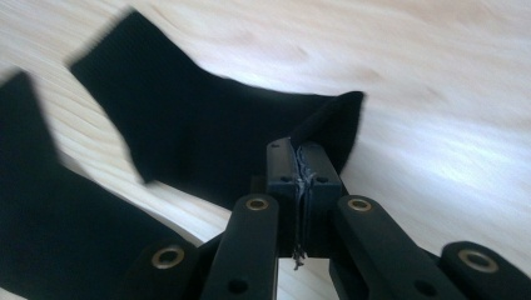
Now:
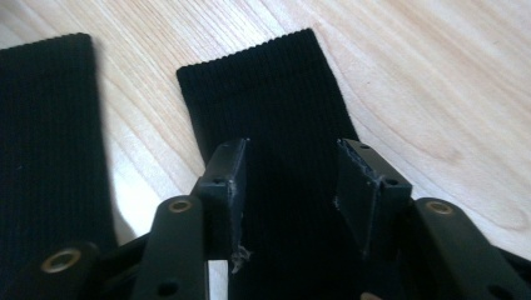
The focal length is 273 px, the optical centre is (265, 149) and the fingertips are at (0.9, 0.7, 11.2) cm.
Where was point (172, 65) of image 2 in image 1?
[58, 56]
